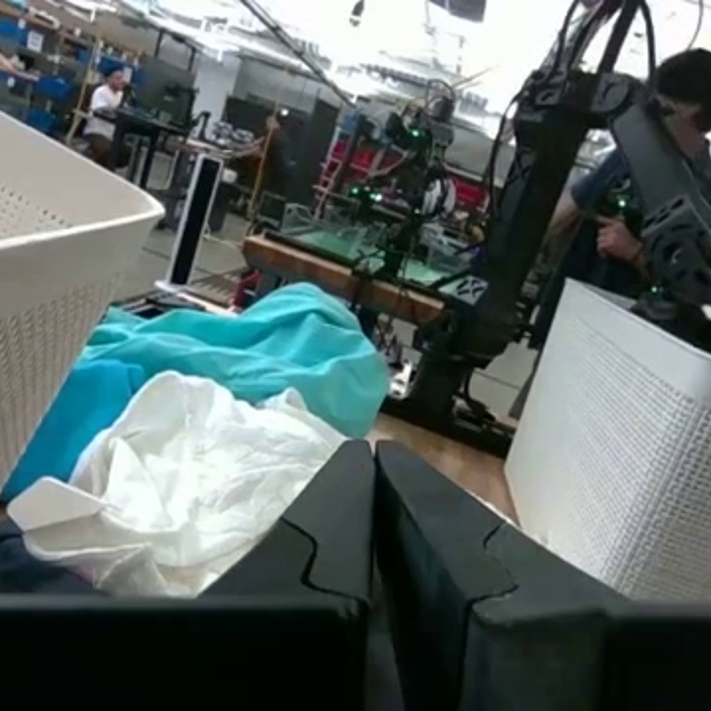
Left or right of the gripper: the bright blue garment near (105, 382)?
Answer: Left
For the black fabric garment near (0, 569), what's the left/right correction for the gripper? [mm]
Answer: Left 149 mm
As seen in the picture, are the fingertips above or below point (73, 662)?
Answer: Above
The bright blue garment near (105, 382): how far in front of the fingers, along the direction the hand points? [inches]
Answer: Approximately 12.4 in
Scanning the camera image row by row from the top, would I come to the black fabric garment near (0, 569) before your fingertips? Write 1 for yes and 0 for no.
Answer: 0
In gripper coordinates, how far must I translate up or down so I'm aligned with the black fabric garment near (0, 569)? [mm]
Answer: Down 124 mm
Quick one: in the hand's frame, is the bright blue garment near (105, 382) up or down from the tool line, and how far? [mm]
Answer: Down 110 mm
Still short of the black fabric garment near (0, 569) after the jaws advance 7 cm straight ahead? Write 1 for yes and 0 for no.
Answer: 1
